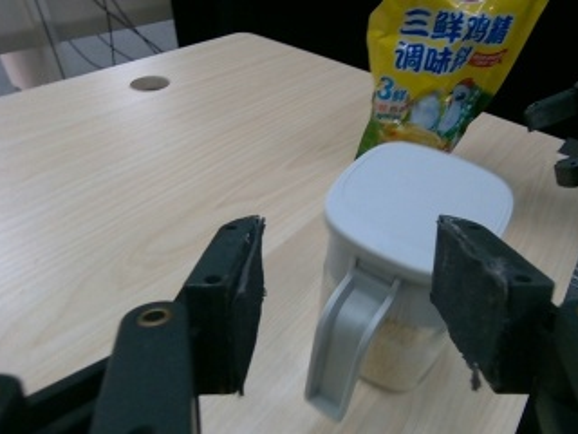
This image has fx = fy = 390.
Quick one: depth of the jar near (414, 263)?
14.4 cm

Quick one: depth of the spot at (318, 67)?
58.3 cm

Quick one: depth of the spot at (89, 66)?
135.5 cm

Quick one: depth of the spot at (100, 290)?
26.9 cm

Quick one: depth of the spot at (544, 199)?
35.8 cm

Quick one: depth of the spot at (445, 266)?
9.3 cm

Compute the depth of the spot at (470, 310) in camera coordinates.
8.0 cm

